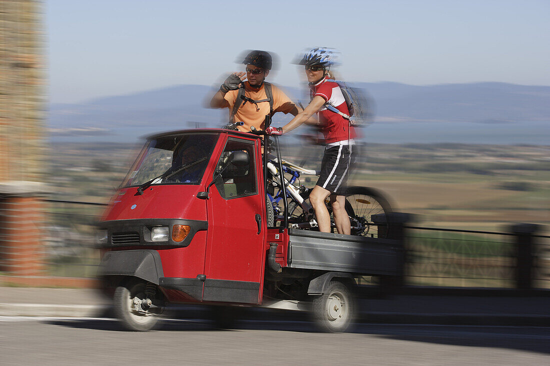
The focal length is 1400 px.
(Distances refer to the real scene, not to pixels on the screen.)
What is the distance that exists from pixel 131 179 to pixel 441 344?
388cm

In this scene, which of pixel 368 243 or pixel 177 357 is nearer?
pixel 177 357

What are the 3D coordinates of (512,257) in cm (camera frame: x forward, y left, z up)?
(2948, -499, -157)

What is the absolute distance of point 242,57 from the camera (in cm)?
1764

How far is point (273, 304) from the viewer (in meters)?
16.1

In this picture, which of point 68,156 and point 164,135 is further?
point 68,156

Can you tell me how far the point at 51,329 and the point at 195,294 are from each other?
87.4 inches

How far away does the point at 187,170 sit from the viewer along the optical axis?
15.0 m

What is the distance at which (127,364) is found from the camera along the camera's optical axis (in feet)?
36.9

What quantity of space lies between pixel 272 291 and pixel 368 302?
23.9ft

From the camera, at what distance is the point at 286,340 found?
49.9 feet

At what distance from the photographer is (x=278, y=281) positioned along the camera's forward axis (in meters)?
17.2

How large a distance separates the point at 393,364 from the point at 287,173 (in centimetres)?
583

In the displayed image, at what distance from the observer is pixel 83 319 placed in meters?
18.3

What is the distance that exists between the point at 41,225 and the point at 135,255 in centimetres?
1032

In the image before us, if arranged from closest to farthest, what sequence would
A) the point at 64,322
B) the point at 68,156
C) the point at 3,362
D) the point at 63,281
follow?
the point at 3,362, the point at 64,322, the point at 63,281, the point at 68,156

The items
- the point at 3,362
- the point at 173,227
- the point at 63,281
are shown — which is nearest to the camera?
the point at 3,362

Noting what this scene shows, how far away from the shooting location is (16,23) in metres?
24.0

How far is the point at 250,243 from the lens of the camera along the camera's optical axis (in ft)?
50.8

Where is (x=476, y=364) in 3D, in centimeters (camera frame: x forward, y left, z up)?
(1259, -181, -163)

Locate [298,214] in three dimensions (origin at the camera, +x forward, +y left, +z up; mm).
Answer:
(17844, -296, -401)

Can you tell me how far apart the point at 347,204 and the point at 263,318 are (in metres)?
3.13

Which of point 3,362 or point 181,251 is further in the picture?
point 181,251
